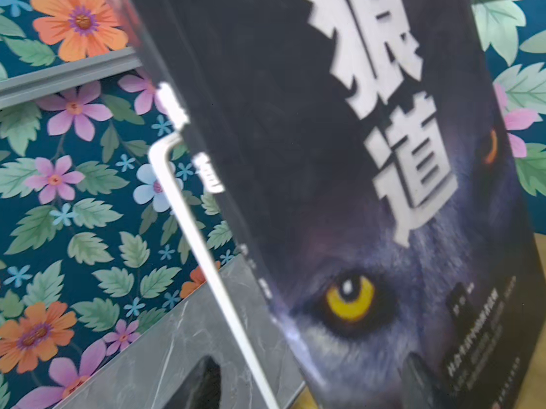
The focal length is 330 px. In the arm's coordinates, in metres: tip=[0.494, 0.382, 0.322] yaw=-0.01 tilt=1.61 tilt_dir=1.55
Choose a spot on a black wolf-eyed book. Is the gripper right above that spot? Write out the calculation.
Black wolf-eyed book: pixel (349, 153)
Spot straight below the gripper: (302, 369)
Offset right in the image ≈ 0.026 m
Offset up in the image ≈ 0.038 m
Image right, in the arm's axes = (cos(yaw), sin(yaw)) = (cos(-0.01), sin(-0.01)) = (1.000, -0.010)
Image up, in the arm's axes = (-sin(yaw), cos(yaw)) = (0.010, 1.000)
Move = offset right * image right + offset up * image up = 0.026 * (1.000, -0.010) + 0.038 * (0.010, 1.000) = (0.026, 0.038) m
Target = tip + move = (0.494, 0.382) + (0.026, 0.038) = (0.520, 0.420) m
Distance to move = sqrt(0.026^2 + 0.038^2) = 0.046 m
Lined up (within 0.02 m)? 0.046 >= 0.02, so no
